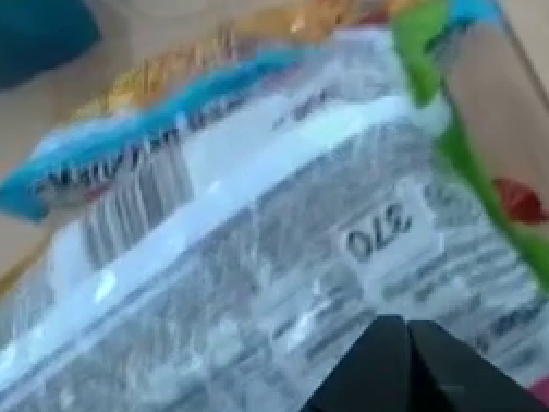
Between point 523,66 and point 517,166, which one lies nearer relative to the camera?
point 517,166

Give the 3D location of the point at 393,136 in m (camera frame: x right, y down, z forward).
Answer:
(0.025, -0.014, 0.144)

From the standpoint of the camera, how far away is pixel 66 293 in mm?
155

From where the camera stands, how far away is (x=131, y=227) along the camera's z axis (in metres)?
0.16

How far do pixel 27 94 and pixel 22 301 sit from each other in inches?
9.64

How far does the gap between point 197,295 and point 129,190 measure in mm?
35

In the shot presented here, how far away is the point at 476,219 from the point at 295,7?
0.300 ft

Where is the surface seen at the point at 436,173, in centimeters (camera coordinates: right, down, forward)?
(3.3, -0.7, 14.0)

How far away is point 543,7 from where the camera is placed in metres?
0.31

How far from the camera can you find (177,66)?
0.20 meters

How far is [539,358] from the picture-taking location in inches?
4.80

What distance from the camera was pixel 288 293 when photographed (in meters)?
0.14

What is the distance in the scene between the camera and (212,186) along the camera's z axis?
151 mm

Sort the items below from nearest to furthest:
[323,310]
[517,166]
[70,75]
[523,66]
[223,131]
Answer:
[323,310]
[223,131]
[517,166]
[523,66]
[70,75]

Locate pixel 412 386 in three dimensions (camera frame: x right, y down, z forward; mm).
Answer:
(16, 21, 82)

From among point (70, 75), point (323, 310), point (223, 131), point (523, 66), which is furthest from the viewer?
point (70, 75)

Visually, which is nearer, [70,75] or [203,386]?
[203,386]

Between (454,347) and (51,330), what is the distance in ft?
0.31

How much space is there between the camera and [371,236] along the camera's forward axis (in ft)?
0.44

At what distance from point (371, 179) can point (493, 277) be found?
30 mm

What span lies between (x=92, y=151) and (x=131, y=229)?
42 millimetres

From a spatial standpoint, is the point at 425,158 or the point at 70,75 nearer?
the point at 425,158

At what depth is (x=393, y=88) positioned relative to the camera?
154 millimetres
